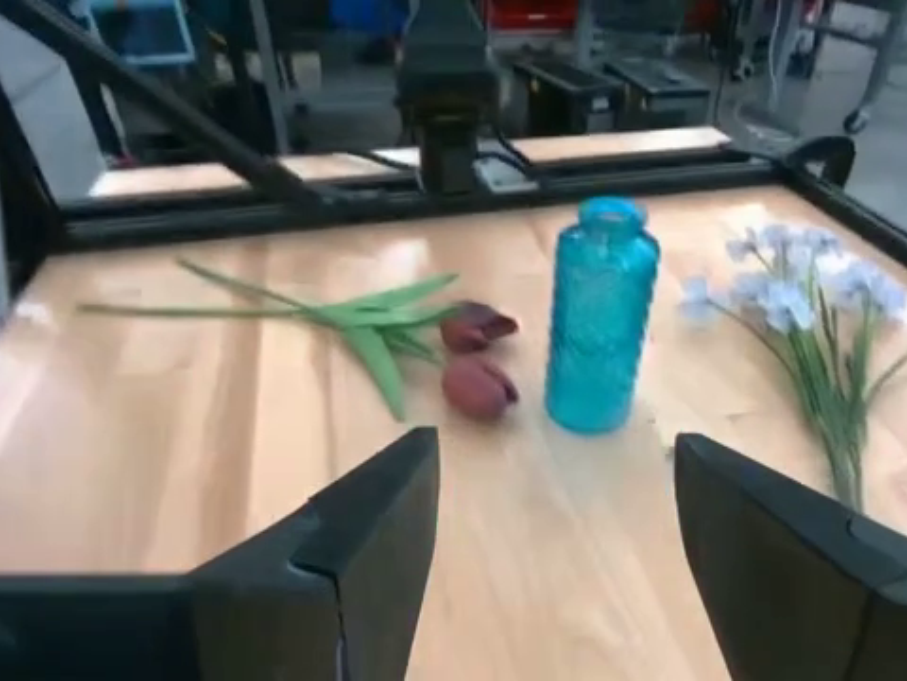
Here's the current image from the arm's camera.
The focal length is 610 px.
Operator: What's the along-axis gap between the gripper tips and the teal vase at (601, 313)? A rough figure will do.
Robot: 8 in
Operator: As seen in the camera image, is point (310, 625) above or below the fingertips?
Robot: below
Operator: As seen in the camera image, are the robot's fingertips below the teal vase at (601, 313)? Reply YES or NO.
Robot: YES
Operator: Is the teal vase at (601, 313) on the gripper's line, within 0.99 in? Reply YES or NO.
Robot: NO
